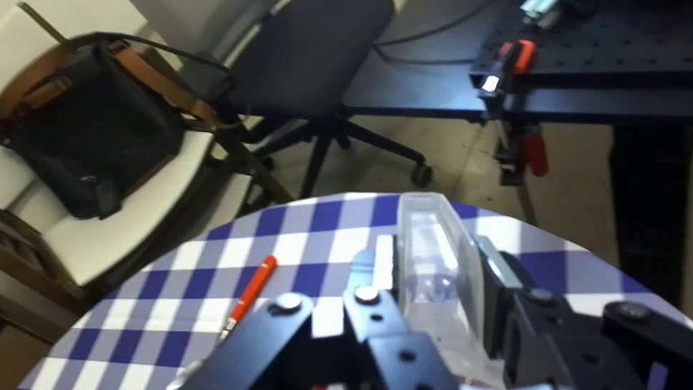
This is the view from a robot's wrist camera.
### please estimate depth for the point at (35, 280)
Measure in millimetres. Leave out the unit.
1053

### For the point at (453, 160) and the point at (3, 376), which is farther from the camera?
point at (453, 160)

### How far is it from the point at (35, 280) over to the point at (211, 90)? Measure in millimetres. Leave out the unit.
592

